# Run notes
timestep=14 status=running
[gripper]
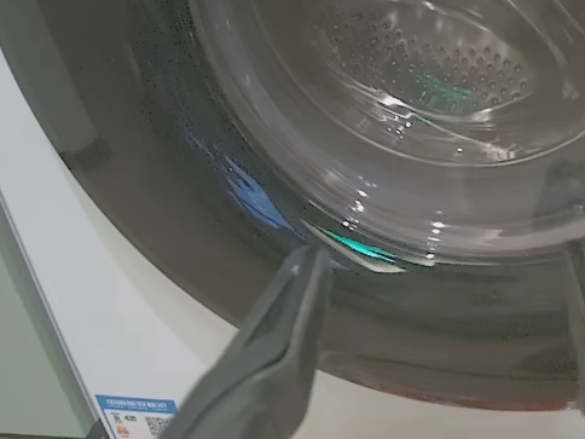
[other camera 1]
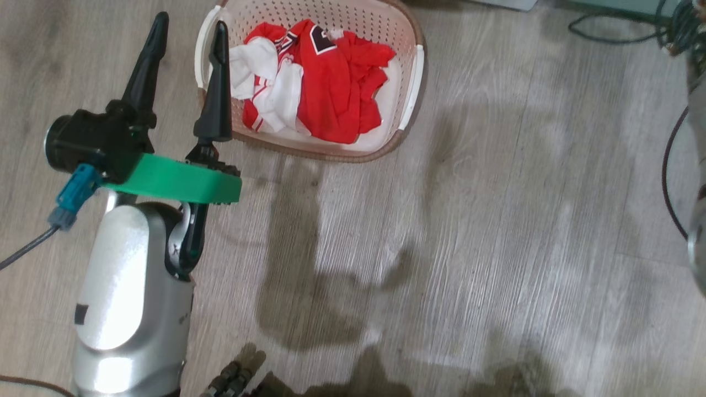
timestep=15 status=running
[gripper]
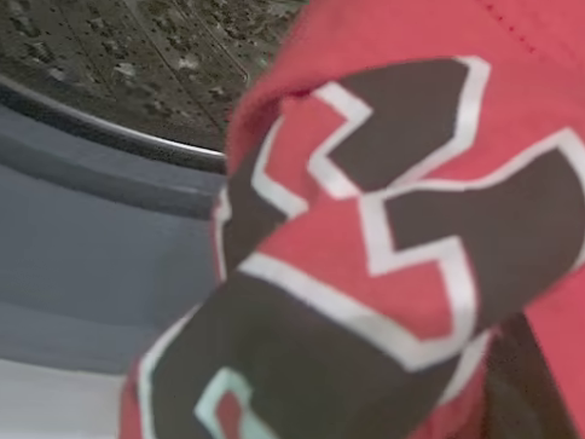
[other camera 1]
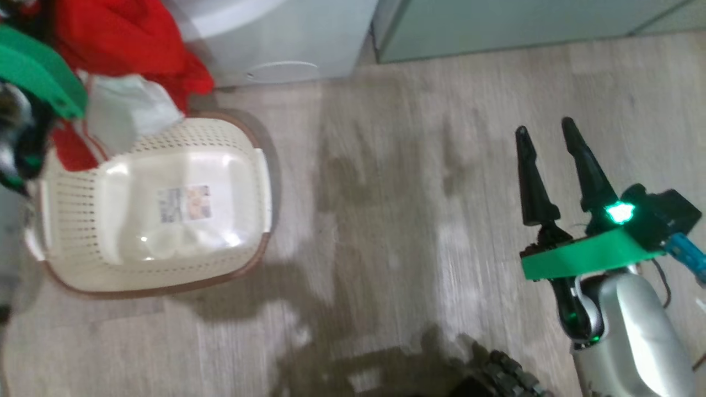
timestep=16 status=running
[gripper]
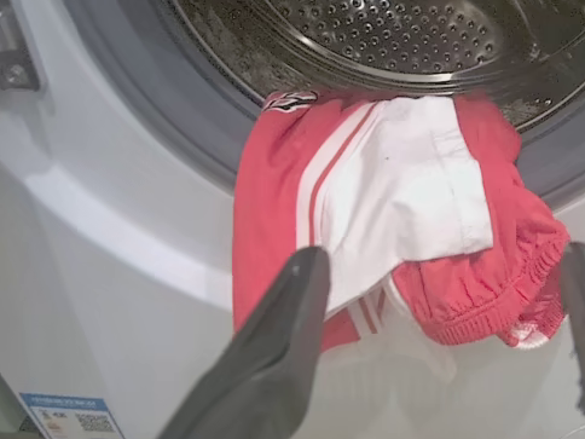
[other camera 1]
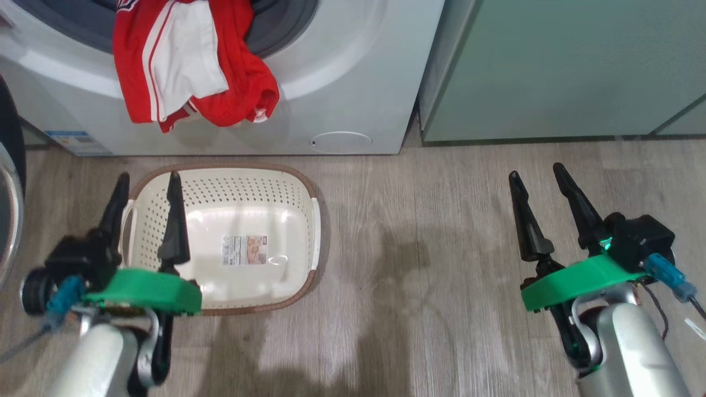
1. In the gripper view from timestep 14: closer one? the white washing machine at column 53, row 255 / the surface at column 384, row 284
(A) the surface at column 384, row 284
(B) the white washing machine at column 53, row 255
(A) the surface at column 384, row 284
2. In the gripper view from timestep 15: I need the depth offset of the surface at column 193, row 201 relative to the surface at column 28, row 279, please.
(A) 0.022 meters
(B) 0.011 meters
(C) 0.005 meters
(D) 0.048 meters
(D) 0.048 meters
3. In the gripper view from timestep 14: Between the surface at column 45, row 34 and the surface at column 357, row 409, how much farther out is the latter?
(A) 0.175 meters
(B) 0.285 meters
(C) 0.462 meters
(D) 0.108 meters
(A) 0.175 meters
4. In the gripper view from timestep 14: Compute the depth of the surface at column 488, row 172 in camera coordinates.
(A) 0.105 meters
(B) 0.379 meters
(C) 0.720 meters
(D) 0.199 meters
(B) 0.379 meters
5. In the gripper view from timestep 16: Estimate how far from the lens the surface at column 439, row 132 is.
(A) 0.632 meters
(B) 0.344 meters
(B) 0.344 meters
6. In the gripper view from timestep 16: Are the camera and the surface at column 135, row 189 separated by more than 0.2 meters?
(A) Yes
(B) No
(A) Yes
